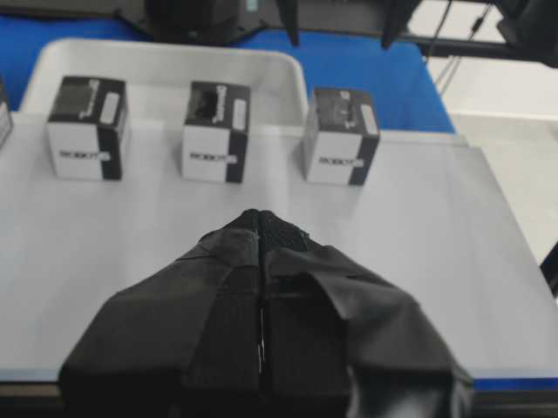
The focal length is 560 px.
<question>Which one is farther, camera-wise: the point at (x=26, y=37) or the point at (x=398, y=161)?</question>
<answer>point at (x=26, y=37)</answer>
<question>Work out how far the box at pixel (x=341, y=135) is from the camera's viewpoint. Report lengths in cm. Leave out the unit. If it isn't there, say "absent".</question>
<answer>42.1</answer>
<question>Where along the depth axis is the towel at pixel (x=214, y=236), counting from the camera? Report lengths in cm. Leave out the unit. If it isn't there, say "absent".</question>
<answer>absent</answer>
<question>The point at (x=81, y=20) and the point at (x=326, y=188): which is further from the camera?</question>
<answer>point at (x=81, y=20)</answer>
